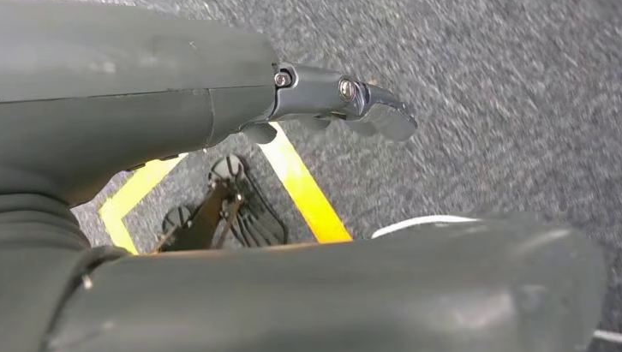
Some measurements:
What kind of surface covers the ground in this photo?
The ground is covered with a grey, speckled carpet.

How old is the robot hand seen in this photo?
I can't tell the robot hand's age from the photo.

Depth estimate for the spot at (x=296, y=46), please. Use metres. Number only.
0.700

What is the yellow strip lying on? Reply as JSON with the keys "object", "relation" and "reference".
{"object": "yellow strip", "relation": "on", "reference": "grey carpet"}

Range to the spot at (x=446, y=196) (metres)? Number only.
0.610

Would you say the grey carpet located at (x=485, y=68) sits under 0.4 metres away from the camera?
no

